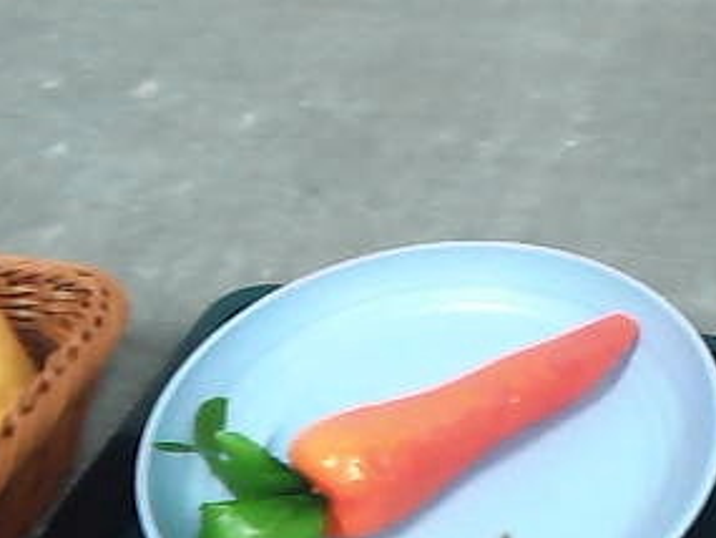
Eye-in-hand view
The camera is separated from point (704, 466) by 0.341 meters.
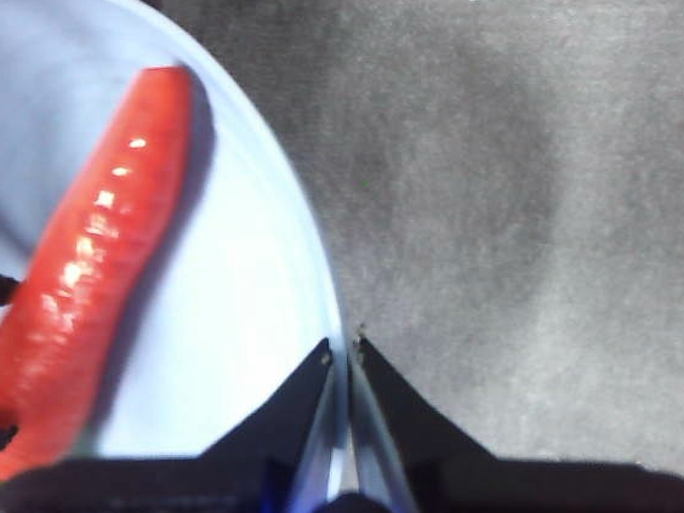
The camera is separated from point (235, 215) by 0.155 meters.
